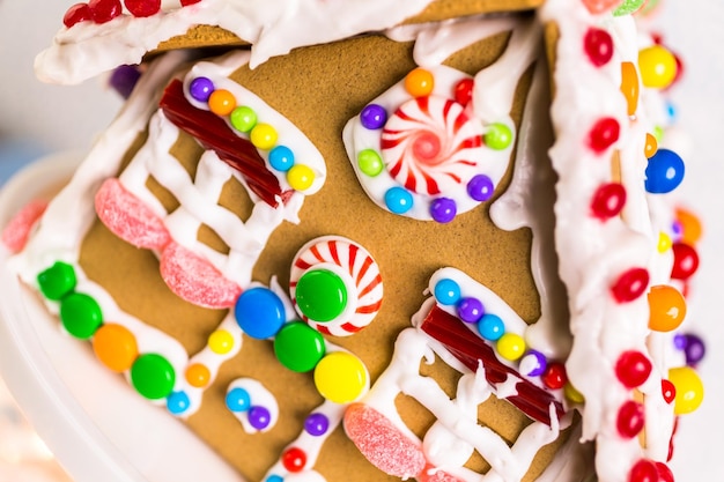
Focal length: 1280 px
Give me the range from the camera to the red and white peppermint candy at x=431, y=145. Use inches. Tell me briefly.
Maybe 11.8 inches.

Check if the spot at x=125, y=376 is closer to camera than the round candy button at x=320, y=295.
No

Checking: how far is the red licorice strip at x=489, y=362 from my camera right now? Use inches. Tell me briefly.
Around 12.2 inches.

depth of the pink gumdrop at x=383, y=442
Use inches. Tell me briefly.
Looks like 12.9 inches.

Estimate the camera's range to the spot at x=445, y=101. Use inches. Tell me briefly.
Depth: 11.7 inches.

